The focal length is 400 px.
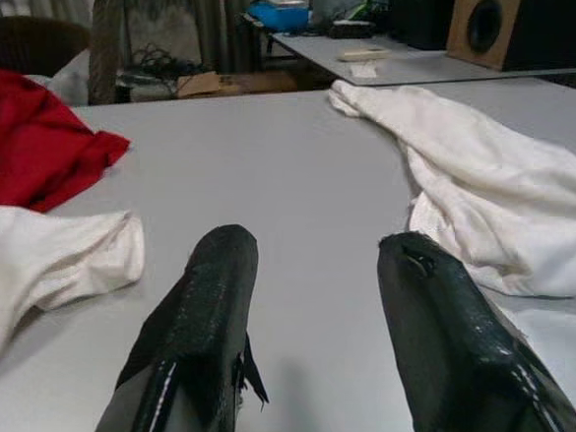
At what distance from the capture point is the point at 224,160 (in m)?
0.464

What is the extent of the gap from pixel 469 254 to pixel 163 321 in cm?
28.0

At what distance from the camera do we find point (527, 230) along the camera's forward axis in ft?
0.990

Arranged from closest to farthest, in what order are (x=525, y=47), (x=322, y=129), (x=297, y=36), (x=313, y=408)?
(x=313, y=408), (x=322, y=129), (x=525, y=47), (x=297, y=36)

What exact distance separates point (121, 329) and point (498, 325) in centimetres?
23.6

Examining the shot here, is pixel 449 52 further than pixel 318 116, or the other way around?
pixel 449 52

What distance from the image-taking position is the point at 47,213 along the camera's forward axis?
36.1 cm

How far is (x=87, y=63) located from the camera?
3.968 ft

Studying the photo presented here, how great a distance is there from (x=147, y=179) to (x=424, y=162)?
299 millimetres

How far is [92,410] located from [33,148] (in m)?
0.312

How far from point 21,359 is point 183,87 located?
1202 mm

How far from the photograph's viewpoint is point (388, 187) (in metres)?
0.413

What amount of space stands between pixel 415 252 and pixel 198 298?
45 mm

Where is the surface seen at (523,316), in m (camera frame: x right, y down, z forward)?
(0.154, 0.066, 0.261)

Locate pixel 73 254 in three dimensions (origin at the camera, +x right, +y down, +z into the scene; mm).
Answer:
(-153, 28, 284)

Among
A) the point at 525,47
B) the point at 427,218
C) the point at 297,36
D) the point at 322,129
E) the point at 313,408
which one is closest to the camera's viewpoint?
the point at 313,408

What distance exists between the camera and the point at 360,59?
92.3cm

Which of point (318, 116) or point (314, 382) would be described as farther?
point (318, 116)

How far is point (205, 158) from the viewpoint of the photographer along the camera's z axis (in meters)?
0.469

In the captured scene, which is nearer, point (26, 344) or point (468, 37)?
point (26, 344)

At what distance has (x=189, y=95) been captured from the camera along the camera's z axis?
4.072 ft

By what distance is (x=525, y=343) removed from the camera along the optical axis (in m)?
0.062

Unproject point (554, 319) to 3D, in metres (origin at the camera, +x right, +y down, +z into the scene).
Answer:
(0.173, 0.067, 0.259)
